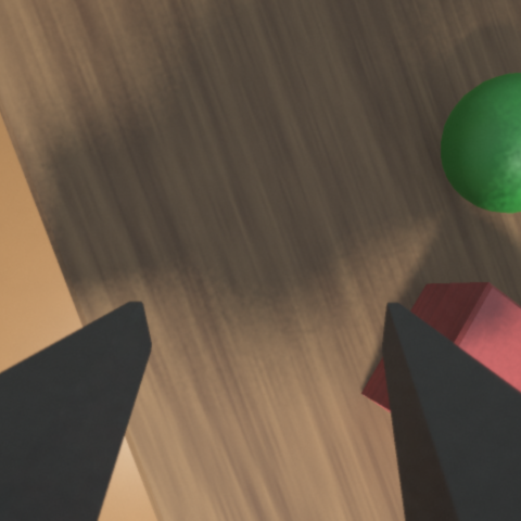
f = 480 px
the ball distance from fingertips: 3.3 inches
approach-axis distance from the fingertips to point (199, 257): 1.6 inches
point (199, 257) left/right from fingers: 0.9 inches left
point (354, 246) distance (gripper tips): 2.3 inches
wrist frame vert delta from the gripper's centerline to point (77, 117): 1.3 inches up
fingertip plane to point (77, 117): 2.2 inches
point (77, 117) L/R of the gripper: left
